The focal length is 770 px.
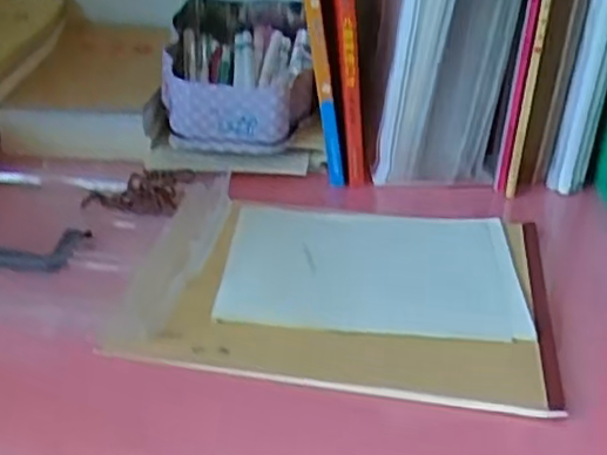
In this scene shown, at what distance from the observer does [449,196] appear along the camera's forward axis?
625 mm

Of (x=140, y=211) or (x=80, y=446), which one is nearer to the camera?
(x=140, y=211)

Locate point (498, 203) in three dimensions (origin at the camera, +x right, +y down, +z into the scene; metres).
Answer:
(0.153, -0.019, 0.622)

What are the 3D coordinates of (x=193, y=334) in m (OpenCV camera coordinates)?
(-0.066, 0.064, 0.460)

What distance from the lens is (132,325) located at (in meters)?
0.462

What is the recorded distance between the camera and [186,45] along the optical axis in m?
0.748

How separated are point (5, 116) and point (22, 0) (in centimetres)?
18.8

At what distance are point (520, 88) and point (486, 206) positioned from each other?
10.4cm

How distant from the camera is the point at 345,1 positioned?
549mm

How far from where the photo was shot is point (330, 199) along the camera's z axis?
2.054 ft

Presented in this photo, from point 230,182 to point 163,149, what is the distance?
7.6cm

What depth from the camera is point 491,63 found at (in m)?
0.553

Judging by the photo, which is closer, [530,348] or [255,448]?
[530,348]

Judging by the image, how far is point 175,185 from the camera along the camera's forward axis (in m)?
0.592

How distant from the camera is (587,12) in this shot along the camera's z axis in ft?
1.723

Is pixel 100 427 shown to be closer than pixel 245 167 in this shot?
No

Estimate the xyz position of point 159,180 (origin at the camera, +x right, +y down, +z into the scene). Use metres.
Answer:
(-0.112, -0.037, 0.595)

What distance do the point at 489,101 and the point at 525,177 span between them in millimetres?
77

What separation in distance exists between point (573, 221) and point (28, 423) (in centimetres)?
55.4

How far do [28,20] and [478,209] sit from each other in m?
0.477

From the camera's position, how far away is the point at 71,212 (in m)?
0.559

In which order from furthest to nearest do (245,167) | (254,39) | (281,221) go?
(254,39)
(245,167)
(281,221)

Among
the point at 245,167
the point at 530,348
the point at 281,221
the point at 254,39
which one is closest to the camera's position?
the point at 530,348
